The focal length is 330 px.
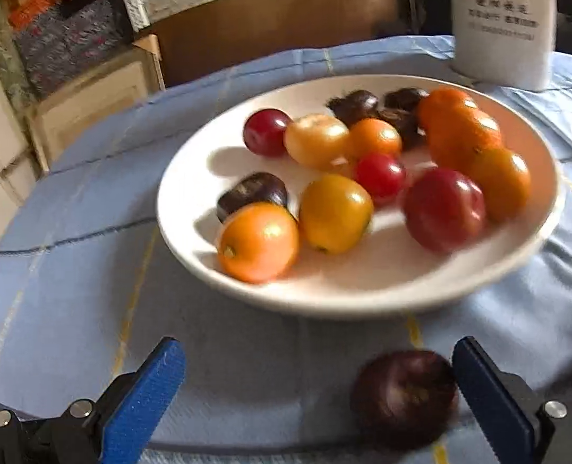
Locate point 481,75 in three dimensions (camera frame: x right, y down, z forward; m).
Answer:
(0.231, -0.196, 0.311)

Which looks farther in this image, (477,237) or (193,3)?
(193,3)

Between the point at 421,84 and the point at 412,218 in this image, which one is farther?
the point at 421,84

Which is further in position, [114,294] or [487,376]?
[114,294]

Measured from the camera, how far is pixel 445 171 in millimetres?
132

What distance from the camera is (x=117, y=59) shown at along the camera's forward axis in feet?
3.039

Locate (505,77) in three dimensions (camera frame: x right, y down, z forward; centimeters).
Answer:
(25.3, -19.0, 29.0)

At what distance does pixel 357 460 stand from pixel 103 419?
91 millimetres

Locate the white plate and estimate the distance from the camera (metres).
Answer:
(195,241), 0.167 metres

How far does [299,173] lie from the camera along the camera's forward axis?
0.227m

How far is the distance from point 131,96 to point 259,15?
51.4 centimetres

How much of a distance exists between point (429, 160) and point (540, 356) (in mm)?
148

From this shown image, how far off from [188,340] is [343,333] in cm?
8.0

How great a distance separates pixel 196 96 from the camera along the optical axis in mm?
461

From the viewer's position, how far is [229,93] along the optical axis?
1.410 ft

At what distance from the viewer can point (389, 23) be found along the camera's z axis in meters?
0.913

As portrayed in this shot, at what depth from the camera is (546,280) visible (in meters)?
0.129

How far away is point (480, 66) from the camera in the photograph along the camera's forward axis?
30.6 centimetres
